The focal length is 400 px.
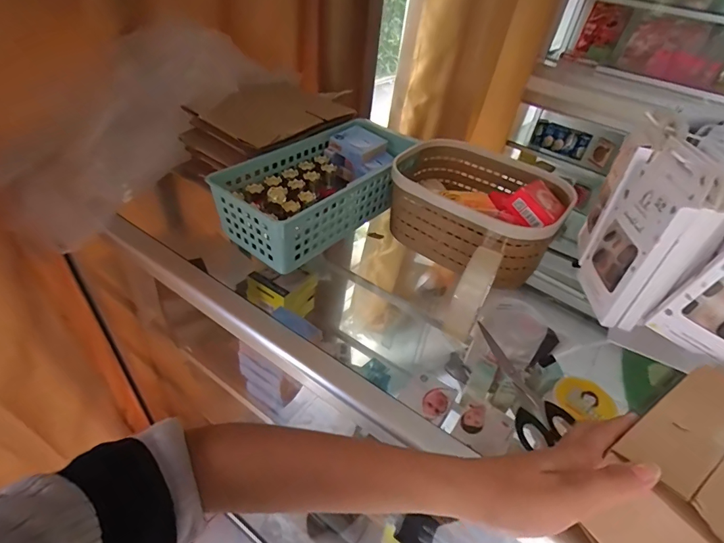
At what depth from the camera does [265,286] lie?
0.685 meters

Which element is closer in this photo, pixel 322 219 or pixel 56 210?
pixel 322 219

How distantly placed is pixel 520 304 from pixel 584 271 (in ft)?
0.770

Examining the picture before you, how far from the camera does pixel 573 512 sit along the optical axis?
0.228 metres

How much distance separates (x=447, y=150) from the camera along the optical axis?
22.60 inches

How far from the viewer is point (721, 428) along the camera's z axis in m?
0.258

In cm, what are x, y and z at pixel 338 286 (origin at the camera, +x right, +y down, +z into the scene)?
(-6.2, 4.0, 109.9)

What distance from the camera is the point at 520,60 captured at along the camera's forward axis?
1.320 m

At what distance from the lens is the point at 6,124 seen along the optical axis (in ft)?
2.239

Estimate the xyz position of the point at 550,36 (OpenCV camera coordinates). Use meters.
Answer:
(0.713, -0.888, 1.529)

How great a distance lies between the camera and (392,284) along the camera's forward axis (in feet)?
5.120

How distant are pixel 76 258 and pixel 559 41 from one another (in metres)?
1.836

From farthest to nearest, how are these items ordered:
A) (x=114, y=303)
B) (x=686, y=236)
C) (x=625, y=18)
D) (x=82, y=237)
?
1. (x=625, y=18)
2. (x=114, y=303)
3. (x=82, y=237)
4. (x=686, y=236)

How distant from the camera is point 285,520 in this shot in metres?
1.032

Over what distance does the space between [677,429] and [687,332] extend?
99mm

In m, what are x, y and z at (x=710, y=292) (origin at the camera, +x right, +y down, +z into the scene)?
(0.256, 0.015, 0.297)

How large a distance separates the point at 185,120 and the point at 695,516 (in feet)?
2.199

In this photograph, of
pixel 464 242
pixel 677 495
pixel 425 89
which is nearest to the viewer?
pixel 677 495

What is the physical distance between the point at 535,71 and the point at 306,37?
1.054m

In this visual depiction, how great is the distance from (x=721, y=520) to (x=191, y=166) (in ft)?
2.245

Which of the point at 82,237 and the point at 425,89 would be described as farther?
the point at 425,89

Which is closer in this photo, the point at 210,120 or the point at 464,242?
the point at 464,242

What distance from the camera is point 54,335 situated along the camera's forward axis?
0.682 meters
